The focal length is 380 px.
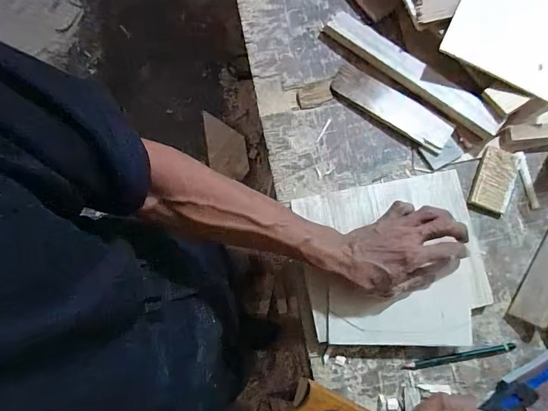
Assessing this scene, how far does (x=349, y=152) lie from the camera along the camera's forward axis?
0.50 meters

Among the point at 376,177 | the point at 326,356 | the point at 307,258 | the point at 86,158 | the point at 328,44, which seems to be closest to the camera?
the point at 86,158

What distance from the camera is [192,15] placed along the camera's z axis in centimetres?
168.9

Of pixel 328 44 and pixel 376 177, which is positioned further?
pixel 328 44

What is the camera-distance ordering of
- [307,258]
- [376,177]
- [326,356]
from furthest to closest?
[376,177], [326,356], [307,258]

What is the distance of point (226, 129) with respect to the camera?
1485 mm

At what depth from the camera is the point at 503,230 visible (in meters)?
0.46

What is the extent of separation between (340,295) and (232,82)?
1.29 m

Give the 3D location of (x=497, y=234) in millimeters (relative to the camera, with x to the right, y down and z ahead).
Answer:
(285, 38, 461)

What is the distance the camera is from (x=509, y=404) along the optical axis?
1.256 ft

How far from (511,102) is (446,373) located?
341 mm

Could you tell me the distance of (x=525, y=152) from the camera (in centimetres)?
48.8

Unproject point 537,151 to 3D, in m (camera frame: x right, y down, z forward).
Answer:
(0.352, -0.070, 0.489)

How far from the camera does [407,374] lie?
0.42 metres

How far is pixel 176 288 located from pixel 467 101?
0.42 metres

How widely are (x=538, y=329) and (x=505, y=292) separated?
0.191 feet

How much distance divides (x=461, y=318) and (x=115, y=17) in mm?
1872

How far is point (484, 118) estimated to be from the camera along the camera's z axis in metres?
0.47

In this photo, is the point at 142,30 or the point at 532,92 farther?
the point at 142,30

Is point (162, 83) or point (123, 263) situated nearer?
point (123, 263)

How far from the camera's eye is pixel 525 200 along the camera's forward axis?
1.540ft

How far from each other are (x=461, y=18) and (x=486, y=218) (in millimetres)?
252

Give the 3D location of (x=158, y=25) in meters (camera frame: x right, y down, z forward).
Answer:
(-0.486, -0.760, 1.723)
